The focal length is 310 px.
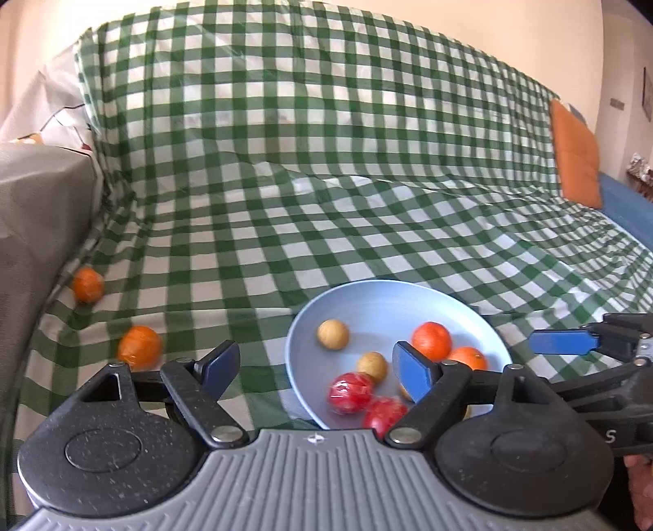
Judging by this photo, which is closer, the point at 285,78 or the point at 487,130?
the point at 285,78

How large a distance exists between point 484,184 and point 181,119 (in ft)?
2.396

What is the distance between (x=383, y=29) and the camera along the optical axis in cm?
52.6

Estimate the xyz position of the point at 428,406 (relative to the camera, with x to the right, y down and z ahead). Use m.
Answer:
(0.029, 0.035, 0.070)

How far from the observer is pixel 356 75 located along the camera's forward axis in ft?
1.798

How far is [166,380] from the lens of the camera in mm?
82

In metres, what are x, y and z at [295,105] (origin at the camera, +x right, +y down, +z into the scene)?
(-0.045, -0.324, 0.529)

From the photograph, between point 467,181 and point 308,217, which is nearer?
point 308,217

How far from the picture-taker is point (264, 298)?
1.028 ft

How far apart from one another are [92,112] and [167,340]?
17.71 inches

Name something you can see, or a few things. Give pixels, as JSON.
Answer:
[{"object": "grey-covered armrest", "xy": [36, 213]}]

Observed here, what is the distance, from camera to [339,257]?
39.1cm

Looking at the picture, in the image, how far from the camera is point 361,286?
302 millimetres

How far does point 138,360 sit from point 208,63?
0.527m

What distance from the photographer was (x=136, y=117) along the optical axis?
42.7 cm

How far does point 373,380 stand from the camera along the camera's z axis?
0.714ft

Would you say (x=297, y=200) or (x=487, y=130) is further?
(x=487, y=130)

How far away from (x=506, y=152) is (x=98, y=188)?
98.9cm
